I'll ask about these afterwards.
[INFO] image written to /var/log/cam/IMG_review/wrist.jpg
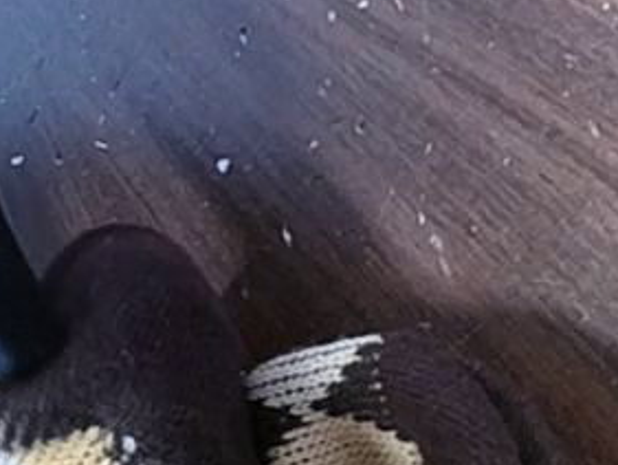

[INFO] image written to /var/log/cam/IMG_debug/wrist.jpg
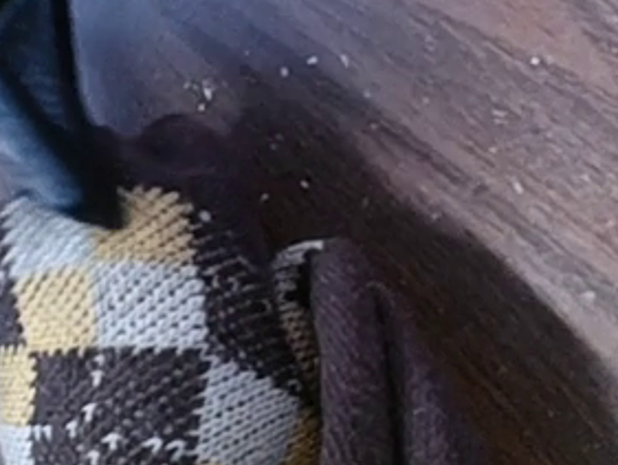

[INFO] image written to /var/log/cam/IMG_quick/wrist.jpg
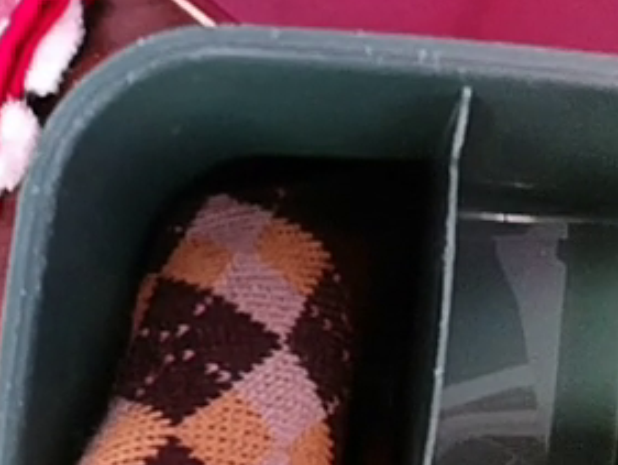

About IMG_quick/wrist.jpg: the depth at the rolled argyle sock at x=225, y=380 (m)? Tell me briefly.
About 0.118 m.
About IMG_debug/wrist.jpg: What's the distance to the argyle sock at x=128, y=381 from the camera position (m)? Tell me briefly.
Depth: 0.089 m.
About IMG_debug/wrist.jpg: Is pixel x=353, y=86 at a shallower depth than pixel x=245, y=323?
no
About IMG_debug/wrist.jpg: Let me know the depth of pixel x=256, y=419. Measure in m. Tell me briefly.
That's 0.089 m.
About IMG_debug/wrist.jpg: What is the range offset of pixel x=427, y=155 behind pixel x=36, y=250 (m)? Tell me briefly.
Around 0.023 m, I think.
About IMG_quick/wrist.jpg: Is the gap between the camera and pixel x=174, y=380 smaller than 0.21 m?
yes
